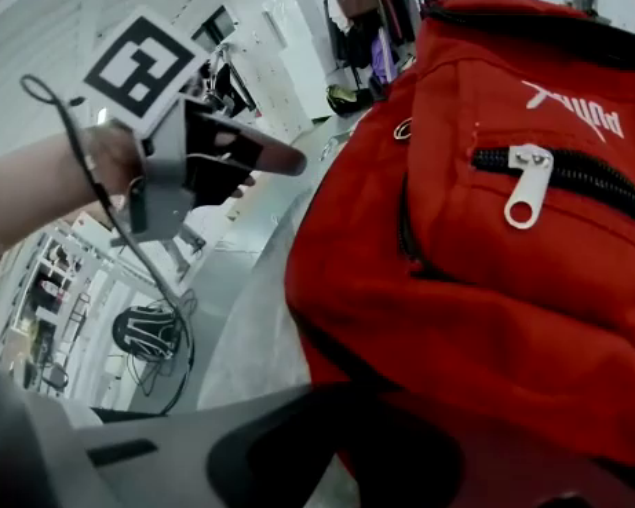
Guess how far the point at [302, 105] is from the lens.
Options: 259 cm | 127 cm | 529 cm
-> 259 cm
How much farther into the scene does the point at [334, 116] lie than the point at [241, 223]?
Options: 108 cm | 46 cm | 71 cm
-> 71 cm
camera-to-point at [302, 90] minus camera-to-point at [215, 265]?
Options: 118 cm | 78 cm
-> 78 cm
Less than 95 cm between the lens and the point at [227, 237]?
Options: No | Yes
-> No
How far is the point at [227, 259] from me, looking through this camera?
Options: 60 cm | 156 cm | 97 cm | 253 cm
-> 156 cm
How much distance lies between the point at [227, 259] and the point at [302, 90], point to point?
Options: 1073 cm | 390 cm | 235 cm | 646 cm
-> 235 cm
